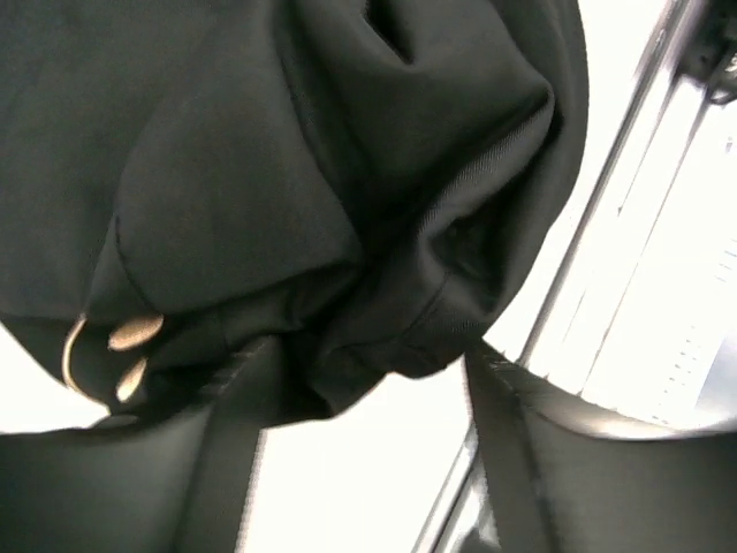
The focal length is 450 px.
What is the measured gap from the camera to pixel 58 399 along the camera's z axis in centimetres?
35.4

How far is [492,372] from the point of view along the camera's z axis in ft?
0.360

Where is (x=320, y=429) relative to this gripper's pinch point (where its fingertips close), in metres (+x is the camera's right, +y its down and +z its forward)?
(-0.035, 0.100, 0.198)

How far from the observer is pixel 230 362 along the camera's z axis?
0.116 m

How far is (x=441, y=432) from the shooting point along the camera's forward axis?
346mm

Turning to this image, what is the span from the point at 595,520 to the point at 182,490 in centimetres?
6.5

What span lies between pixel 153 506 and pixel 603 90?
411 millimetres

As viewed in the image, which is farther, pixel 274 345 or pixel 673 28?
pixel 673 28

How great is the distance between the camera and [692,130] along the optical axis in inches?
14.02

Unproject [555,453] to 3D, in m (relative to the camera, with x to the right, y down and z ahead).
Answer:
(0.030, 0.029, 0.073)

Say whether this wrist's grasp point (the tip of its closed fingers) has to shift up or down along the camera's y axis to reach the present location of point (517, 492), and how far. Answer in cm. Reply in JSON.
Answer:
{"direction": "down", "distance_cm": 2.7}

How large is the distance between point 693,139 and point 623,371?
19.1 cm

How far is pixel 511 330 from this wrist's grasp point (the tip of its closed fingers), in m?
0.231

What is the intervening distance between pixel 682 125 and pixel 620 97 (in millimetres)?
53

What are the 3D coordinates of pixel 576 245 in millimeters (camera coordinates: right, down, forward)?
(162, -22, 353)

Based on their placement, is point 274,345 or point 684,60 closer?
point 274,345

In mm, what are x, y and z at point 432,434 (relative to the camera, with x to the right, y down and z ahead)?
(49, 122, 346)

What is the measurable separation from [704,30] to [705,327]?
23.4 centimetres

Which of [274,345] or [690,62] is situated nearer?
[274,345]

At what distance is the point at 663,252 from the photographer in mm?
351

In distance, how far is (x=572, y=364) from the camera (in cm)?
34.7

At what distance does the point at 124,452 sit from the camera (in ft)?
0.192

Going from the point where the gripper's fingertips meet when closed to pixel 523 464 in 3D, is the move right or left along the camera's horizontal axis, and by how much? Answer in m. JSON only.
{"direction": "right", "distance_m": 0.032}

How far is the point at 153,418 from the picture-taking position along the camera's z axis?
0.078 metres
